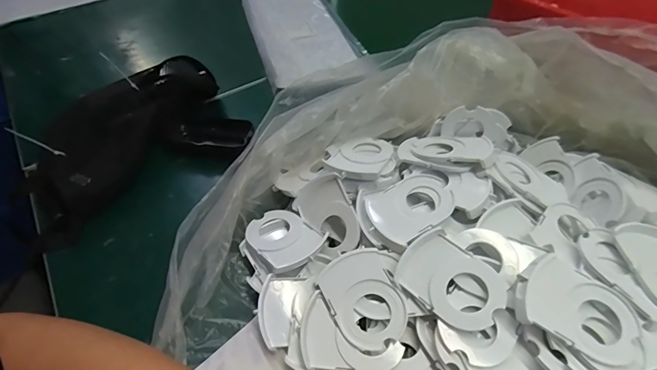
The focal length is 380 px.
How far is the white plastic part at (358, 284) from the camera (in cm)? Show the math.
Opposite edges: (336, 257), (383, 350)
Actual size ≈ 8.2 cm
Size in the image = sqrt((383 - 336)^2 + (350 - 257)^2) = 104 px
Distance = focal length * actual size / size in the image = 380 * 8.2 / 104 = 30.0 cm
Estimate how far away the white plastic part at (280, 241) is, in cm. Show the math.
Opposite edges: (252, 220), (299, 266)
Actual size ≈ 6.0 cm
Size in the image = sqrt((299 - 252)^2 + (266 - 220)^2) = 66 px
Distance = focal length * actual size / size in the image = 380 * 6.0 / 66 = 34.5 cm
